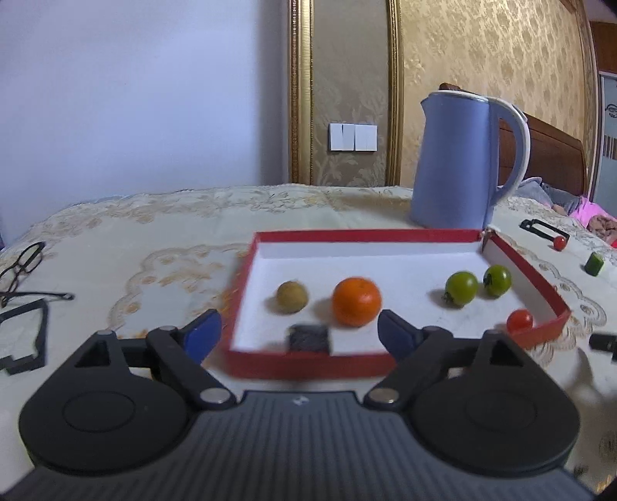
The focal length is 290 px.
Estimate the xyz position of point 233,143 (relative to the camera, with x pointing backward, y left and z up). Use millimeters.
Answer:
(-864, 215, 324)

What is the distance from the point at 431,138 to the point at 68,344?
1.757 feet

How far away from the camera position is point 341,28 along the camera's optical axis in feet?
2.353

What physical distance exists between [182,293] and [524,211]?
73.0 centimetres

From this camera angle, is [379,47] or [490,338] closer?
[490,338]

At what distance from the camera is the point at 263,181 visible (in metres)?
0.941

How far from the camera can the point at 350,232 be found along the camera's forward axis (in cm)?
33.4

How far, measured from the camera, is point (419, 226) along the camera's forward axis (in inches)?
17.55

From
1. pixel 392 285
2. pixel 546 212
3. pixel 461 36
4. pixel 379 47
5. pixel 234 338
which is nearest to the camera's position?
pixel 234 338

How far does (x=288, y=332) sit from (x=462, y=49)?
1.343m

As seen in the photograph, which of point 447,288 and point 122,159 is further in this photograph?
point 122,159

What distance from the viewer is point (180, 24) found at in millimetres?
653

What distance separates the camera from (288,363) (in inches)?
6.77

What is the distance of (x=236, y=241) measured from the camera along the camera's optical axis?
383 mm

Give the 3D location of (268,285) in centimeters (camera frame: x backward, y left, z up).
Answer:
(-28.9, 3.2, -4.2)

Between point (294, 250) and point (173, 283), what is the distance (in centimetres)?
14.4

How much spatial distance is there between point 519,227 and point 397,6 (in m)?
0.845

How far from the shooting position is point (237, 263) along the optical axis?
331 mm

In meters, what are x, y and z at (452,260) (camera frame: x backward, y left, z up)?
(-0.327, -0.193, -0.021)

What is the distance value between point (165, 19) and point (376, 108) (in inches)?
30.20

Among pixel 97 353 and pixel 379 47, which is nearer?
pixel 97 353

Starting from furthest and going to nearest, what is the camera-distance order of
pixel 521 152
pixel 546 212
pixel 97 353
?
1. pixel 546 212
2. pixel 521 152
3. pixel 97 353

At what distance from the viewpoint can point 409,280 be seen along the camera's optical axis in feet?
0.959
